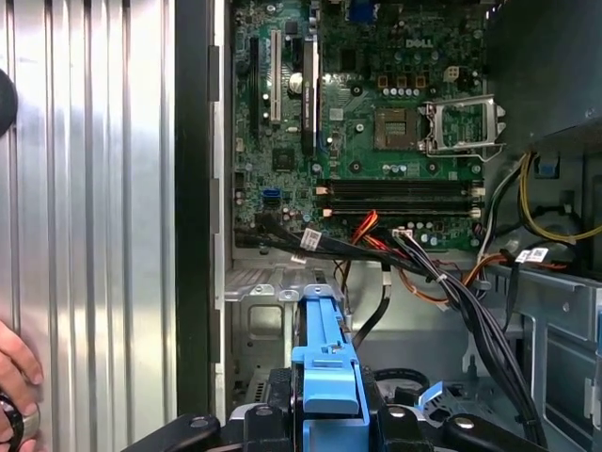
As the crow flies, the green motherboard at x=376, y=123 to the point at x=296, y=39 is 0.111m.
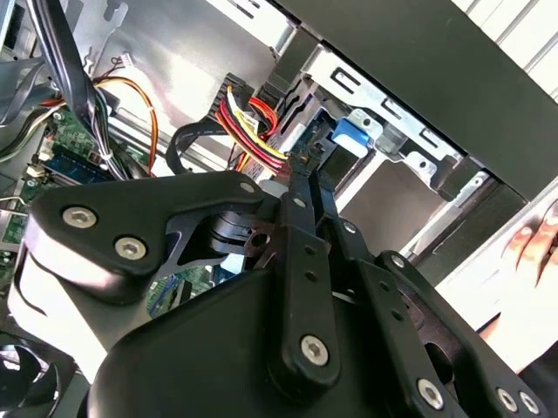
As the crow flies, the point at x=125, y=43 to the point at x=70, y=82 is 0.122m.
